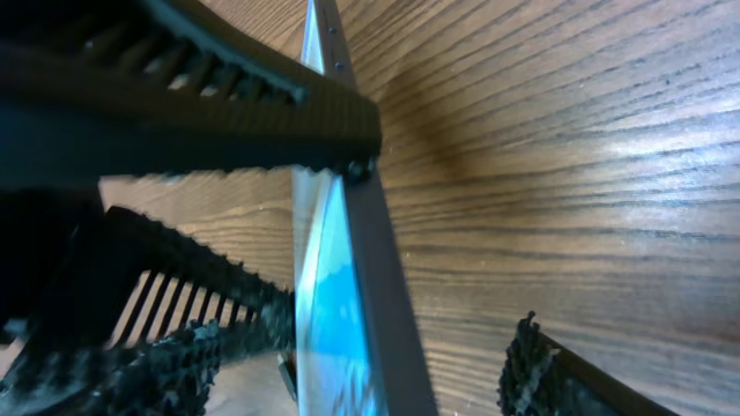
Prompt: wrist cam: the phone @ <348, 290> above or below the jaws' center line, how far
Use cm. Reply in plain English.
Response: 2.5cm up in the tool frame.

